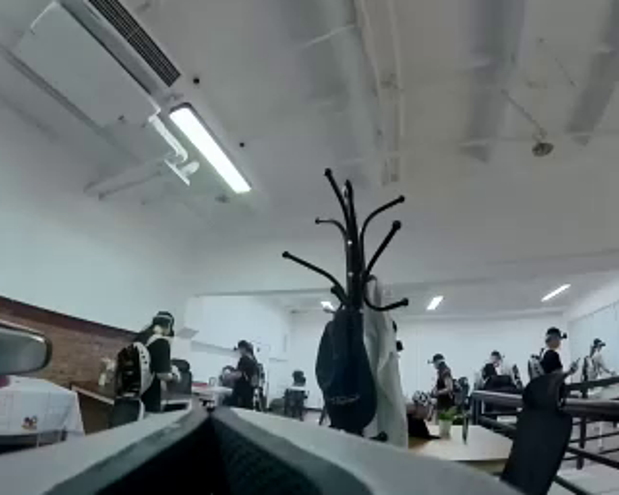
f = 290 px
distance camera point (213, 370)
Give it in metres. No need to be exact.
4.42 metres
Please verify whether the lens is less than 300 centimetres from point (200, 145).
yes
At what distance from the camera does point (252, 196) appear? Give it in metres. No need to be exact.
3.74 metres
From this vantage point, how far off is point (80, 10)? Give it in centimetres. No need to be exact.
108 centimetres
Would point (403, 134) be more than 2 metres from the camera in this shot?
yes
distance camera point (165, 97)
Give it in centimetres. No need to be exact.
196 centimetres
